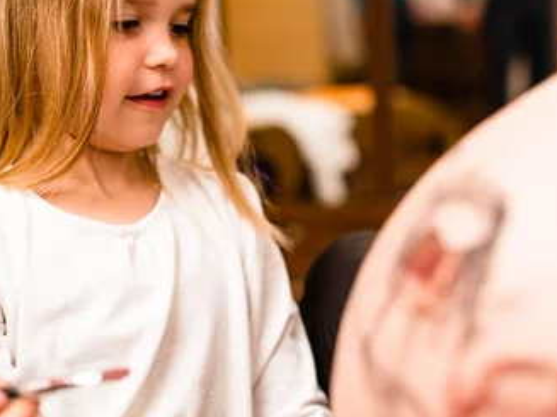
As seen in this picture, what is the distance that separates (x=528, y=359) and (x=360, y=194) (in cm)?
314

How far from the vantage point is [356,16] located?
12.5 ft

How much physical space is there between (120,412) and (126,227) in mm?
159

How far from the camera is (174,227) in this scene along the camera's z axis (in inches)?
35.6

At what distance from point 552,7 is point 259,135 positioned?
1.10 m

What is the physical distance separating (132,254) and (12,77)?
0.18 meters

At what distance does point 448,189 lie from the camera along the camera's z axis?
620 millimetres

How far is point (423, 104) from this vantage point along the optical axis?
387cm

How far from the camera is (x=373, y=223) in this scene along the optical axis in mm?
3595

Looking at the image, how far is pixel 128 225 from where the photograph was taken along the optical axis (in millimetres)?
879

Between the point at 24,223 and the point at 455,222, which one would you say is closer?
the point at 455,222

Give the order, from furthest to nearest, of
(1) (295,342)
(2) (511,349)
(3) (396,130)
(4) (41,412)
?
1. (3) (396,130)
2. (1) (295,342)
3. (4) (41,412)
4. (2) (511,349)

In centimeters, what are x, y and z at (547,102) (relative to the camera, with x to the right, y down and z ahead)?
(17, -7, 61)

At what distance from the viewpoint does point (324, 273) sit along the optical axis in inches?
40.4

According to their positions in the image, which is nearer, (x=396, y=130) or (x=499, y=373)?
(x=499, y=373)

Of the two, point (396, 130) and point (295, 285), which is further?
point (396, 130)

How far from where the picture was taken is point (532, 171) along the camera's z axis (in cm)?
57

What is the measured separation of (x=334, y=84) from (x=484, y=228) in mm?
3537

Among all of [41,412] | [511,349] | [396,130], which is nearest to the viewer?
[511,349]

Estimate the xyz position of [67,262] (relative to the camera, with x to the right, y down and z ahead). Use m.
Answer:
(-0.17, 0.04, 0.83)

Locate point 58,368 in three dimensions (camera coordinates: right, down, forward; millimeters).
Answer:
(-178, 130, 820)

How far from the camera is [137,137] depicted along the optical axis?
87 centimetres

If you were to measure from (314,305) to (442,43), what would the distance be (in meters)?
3.03
